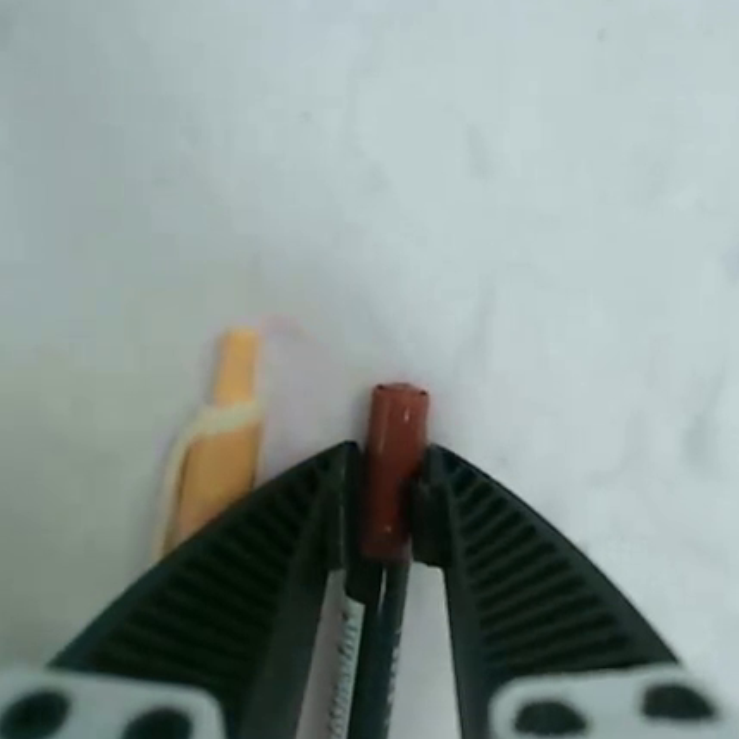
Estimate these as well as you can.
the brown-capped marker tip-to-tip length: 1.2 inches
